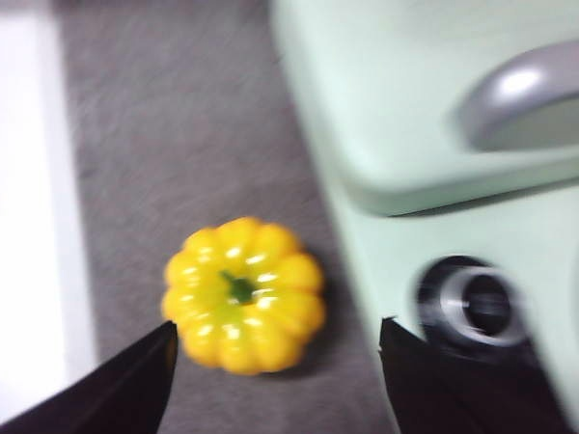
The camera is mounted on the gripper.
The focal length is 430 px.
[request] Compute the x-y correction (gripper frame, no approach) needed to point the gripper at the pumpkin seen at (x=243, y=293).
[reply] Left 1.8 cm and down 3.4 cm
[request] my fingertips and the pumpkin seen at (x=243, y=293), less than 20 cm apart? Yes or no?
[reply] Yes
